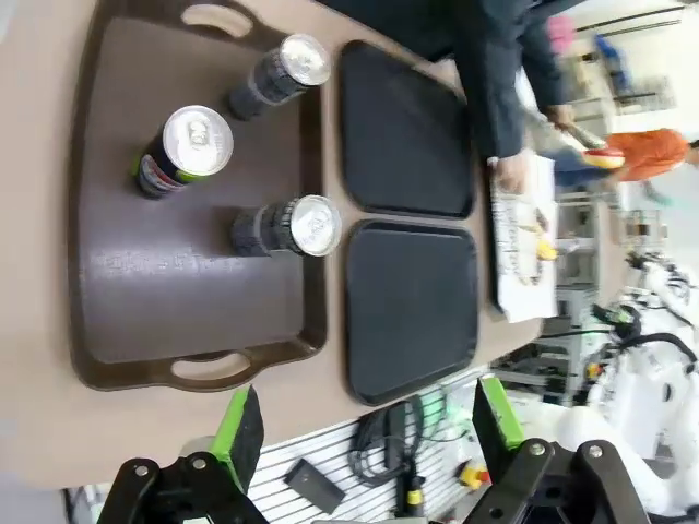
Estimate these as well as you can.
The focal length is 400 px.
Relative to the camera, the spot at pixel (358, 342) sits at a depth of 21 inches.
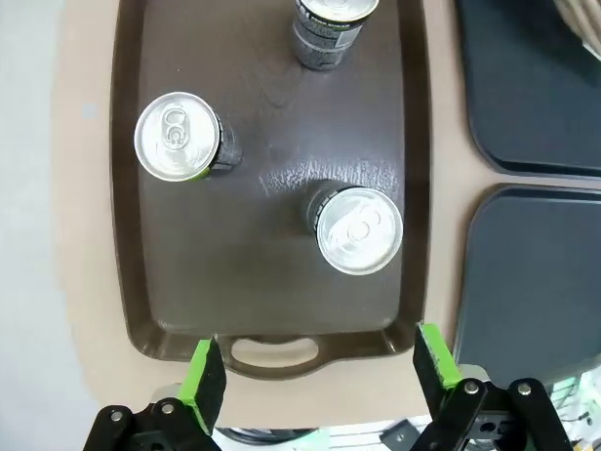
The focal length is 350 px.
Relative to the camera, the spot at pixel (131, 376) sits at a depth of 14 inches.
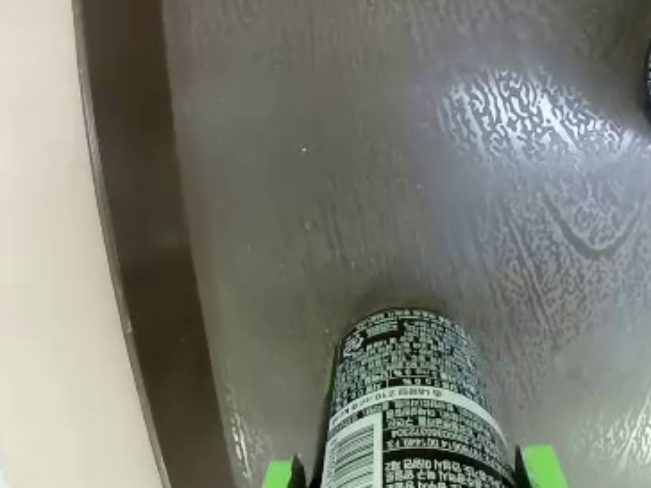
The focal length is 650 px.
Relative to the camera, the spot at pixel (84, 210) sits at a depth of 8 inches.
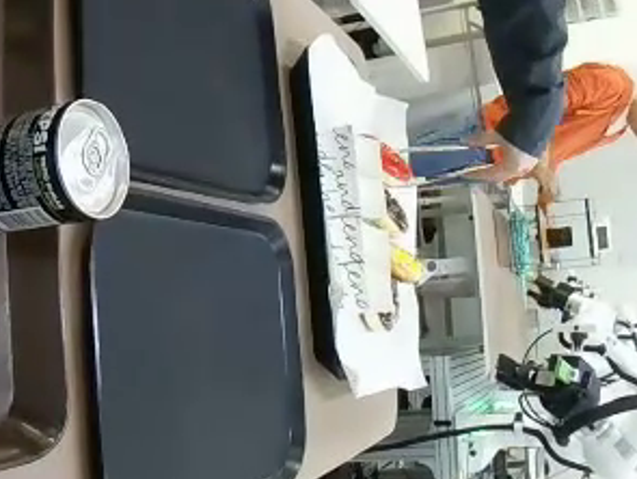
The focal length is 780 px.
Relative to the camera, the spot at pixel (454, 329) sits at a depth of 94 inches.
